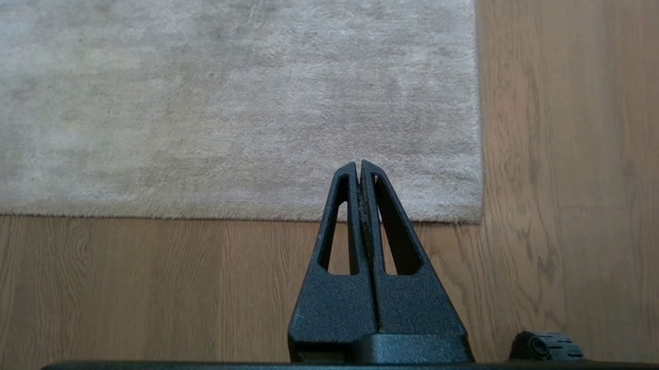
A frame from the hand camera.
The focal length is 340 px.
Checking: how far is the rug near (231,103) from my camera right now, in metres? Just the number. 0.665
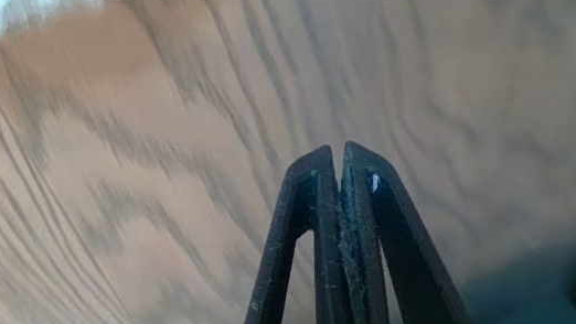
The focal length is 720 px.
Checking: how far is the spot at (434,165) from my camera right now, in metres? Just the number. 0.380
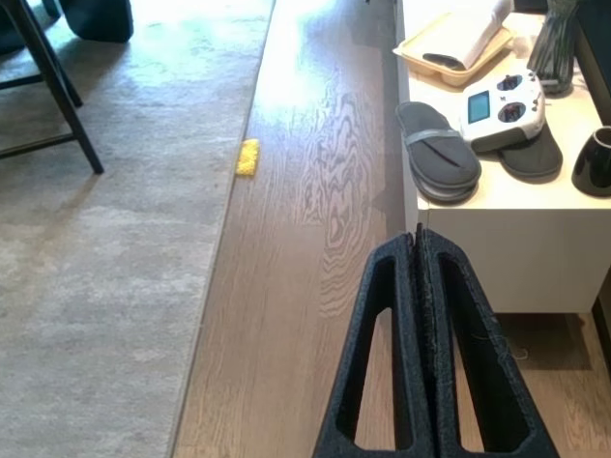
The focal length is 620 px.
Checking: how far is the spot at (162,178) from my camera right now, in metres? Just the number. 1.808
